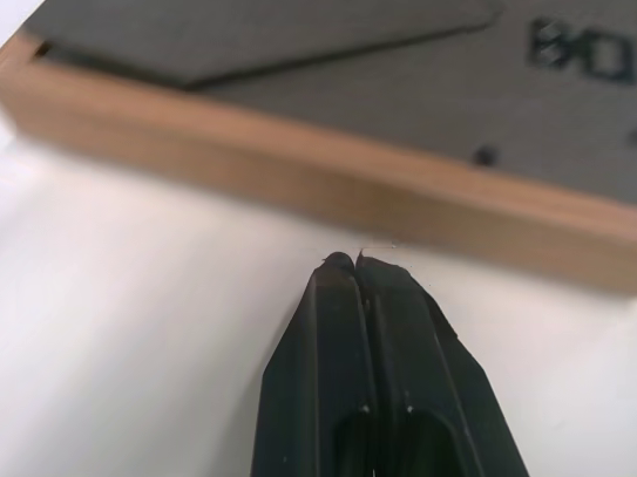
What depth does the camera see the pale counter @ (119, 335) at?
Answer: 10.1cm
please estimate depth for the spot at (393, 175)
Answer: 9.7cm
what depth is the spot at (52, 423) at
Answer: 9.2cm
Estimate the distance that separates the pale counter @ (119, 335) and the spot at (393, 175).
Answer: 6.9cm
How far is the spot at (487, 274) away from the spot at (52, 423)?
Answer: 9.9cm
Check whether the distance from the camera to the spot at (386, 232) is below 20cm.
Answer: yes
